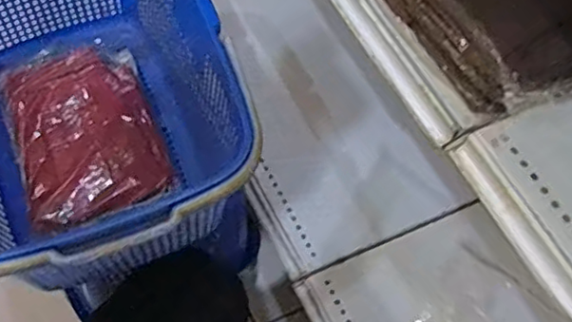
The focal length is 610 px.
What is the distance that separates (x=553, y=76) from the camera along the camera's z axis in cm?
50.0

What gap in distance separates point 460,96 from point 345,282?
0.289 m

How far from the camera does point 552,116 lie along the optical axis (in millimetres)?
532

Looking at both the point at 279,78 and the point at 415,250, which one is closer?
the point at 415,250

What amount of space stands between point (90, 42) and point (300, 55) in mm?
293

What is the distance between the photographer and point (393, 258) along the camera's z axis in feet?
2.488

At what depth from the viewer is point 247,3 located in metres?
0.912

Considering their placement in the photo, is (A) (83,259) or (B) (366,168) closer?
(A) (83,259)

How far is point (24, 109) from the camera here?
0.708 meters

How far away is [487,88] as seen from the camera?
1.705 feet

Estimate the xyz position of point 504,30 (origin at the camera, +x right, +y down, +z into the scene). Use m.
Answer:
(0.165, -0.100, 0.516)

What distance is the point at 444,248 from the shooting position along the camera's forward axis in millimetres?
767

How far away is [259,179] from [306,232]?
90 millimetres

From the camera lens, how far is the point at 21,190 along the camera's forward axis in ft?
2.197

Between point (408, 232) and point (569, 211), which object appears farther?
point (408, 232)

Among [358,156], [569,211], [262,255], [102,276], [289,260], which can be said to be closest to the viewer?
[569,211]

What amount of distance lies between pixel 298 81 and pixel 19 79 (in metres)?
0.376

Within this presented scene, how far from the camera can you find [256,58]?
0.887m

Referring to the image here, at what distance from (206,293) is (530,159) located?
0.343 metres

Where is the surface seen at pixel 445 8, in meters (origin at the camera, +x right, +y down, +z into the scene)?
(0.125, -0.124, 0.533)

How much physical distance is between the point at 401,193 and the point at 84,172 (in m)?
0.394

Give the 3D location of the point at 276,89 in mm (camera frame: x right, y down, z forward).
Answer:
(-16, -98, 864)

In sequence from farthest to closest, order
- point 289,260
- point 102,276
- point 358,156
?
point 358,156, point 289,260, point 102,276
